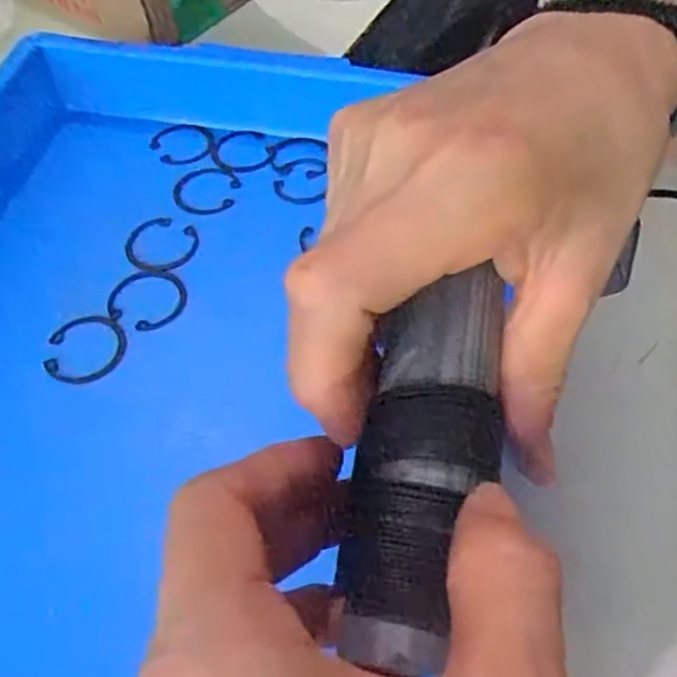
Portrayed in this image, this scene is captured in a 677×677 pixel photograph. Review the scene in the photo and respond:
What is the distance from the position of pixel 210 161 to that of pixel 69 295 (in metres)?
0.112

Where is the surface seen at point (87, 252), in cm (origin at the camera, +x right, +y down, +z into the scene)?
(-12.7, -4.4, 35.9)

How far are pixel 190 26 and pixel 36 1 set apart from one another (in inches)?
4.44

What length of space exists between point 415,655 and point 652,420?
0.203 m

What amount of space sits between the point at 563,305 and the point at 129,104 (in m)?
0.324

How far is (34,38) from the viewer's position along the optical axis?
0.401 meters

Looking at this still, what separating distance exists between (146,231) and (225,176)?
55 millimetres

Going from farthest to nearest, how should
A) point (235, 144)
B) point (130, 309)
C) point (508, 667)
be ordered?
point (235, 144) → point (130, 309) → point (508, 667)

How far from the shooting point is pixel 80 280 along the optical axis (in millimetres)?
348

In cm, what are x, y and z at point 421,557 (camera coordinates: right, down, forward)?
(1.8, 4.7, 15.3)

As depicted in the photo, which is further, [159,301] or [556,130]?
[159,301]

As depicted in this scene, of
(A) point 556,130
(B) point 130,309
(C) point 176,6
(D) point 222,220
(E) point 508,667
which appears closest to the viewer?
(E) point 508,667

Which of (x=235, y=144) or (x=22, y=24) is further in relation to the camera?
(x=22, y=24)

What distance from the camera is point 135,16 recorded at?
1.455ft

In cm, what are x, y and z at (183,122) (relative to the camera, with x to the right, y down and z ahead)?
(-9.2, -12.8, 41.7)

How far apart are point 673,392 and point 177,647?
0.880 ft

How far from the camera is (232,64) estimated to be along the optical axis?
386 mm

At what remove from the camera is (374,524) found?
0.520ft

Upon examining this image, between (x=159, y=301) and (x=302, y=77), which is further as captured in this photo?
(x=302, y=77)

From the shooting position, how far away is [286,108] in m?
0.397

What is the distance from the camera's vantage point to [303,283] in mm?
144

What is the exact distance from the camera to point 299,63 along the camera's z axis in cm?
38.7

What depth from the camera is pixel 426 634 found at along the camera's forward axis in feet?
0.476
